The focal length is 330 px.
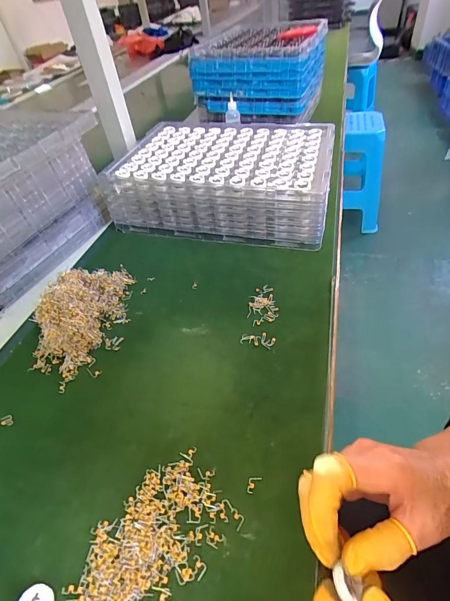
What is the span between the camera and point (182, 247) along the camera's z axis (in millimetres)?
536

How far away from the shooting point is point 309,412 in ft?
1.073

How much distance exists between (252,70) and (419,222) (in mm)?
1300

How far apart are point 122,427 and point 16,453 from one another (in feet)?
0.335

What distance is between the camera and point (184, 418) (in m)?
0.332

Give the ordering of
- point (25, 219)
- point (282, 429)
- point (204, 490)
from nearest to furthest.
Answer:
1. point (204, 490)
2. point (282, 429)
3. point (25, 219)

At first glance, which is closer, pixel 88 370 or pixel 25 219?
pixel 88 370

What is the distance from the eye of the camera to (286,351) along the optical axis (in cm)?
37.8

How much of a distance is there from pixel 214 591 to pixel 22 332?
359 millimetres

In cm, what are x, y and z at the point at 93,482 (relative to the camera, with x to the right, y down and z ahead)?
(-11.8, 16.3, 29.8)

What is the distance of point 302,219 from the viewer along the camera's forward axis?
1.541 feet

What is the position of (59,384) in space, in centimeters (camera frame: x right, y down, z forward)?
(-18.4, 9.4, 36.9)

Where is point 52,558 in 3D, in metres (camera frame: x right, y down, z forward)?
(-0.134, 0.201, 0.260)

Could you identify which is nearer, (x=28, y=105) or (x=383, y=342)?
(x=383, y=342)

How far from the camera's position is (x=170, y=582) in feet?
0.801

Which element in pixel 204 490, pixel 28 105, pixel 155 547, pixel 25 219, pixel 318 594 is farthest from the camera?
pixel 28 105

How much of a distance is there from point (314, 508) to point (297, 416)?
127mm

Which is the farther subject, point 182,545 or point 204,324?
point 204,324

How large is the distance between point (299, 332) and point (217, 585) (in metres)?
0.247

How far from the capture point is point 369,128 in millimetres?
1497

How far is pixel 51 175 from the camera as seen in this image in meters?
0.487

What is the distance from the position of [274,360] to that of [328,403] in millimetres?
71

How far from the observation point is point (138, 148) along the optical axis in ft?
1.933
